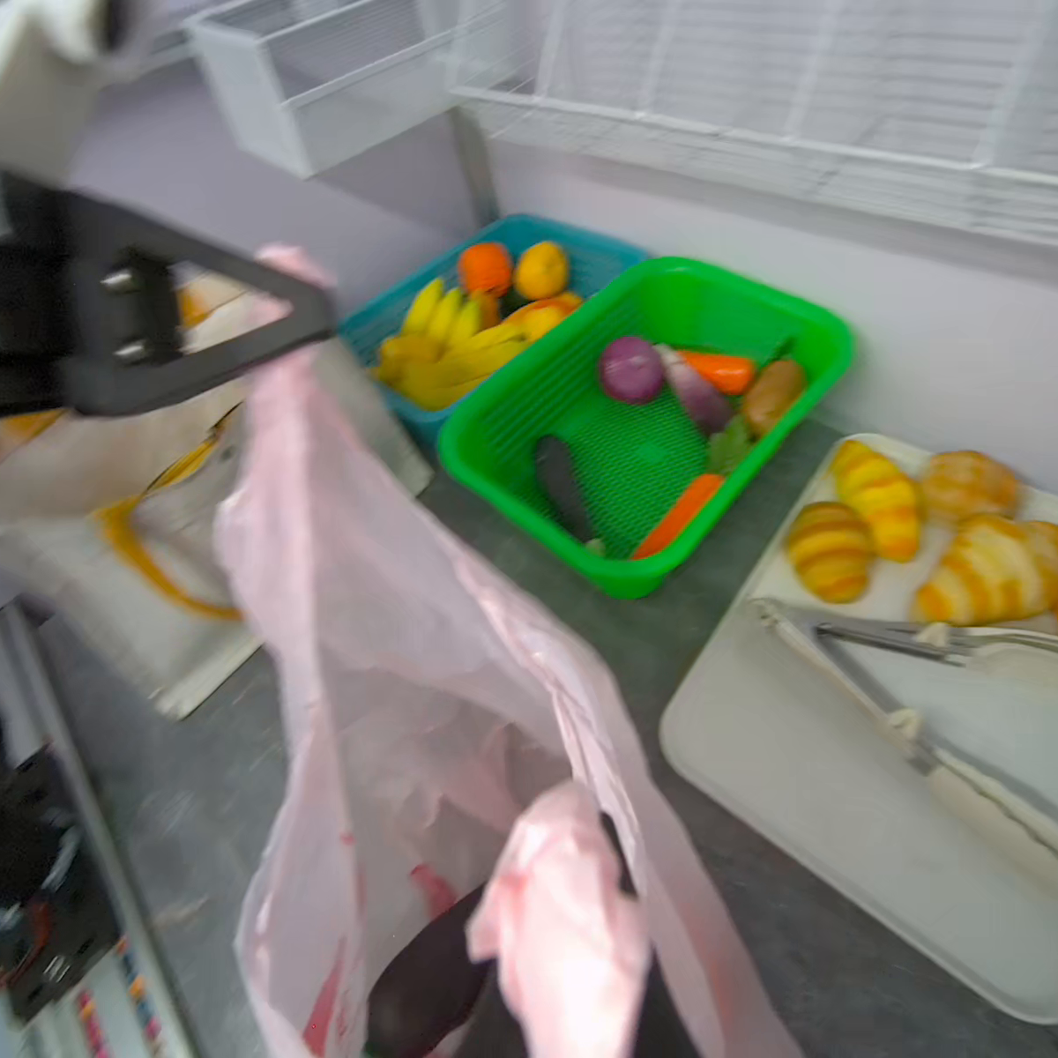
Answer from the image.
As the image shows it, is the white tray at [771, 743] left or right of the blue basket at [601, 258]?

Right

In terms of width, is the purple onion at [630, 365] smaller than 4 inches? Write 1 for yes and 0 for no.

1

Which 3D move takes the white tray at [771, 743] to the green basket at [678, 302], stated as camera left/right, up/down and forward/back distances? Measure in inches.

0.9 inches to the left, then 15.2 inches up, then 10.1 inches forward

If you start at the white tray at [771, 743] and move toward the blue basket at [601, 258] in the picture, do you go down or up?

Up

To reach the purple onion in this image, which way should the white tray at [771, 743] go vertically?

Up

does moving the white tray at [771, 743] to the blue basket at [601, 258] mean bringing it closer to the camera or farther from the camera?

Farther

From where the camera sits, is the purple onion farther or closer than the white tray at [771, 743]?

Farther

